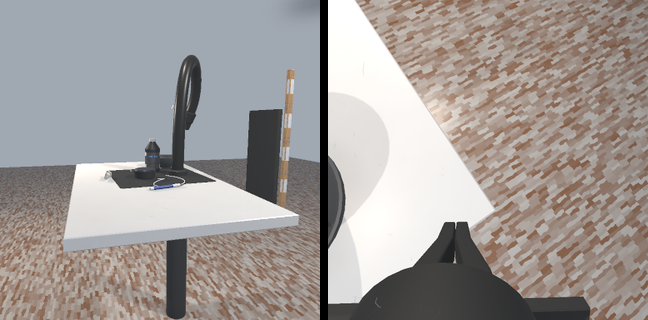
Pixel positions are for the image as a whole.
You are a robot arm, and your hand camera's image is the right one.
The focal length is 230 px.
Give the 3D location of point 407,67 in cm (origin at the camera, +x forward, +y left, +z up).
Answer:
(100.9, 36.0, 41.3)

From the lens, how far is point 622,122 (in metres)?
1.108

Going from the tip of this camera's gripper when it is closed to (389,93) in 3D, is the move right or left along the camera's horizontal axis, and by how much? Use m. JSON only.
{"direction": "left", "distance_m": 0.108}

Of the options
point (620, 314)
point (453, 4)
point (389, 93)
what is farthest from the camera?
point (453, 4)

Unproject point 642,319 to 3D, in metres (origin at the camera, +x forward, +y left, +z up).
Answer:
(0.905, -0.576, -0.594)

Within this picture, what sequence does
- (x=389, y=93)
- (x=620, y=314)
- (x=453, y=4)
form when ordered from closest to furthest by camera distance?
(x=389, y=93), (x=620, y=314), (x=453, y=4)

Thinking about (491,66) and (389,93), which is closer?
(389,93)

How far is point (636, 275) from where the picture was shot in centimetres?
94.1

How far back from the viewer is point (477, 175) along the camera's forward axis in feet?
3.080

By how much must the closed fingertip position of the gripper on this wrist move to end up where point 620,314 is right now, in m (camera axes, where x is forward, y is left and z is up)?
(0.744, -0.511, -0.526)

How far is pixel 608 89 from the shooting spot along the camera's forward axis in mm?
1143

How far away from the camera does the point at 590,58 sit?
1.172 metres

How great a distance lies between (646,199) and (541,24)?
954 millimetres

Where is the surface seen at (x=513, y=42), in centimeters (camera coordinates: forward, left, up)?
(112.8, -12.2, 56.6)

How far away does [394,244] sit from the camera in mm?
250

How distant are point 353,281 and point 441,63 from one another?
990mm

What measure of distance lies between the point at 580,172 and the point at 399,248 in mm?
908

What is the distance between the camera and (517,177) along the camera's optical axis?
0.964 m

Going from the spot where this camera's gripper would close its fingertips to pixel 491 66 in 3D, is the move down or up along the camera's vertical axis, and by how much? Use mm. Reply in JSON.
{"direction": "up", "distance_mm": 484}

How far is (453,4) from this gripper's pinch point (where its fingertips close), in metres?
1.285

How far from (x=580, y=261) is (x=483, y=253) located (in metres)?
0.381

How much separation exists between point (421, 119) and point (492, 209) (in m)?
0.145

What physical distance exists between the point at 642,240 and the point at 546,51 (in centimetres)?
93.2

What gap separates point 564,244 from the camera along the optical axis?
92.6 centimetres

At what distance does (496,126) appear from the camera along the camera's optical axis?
100.5cm

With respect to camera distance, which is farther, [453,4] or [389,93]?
[453,4]
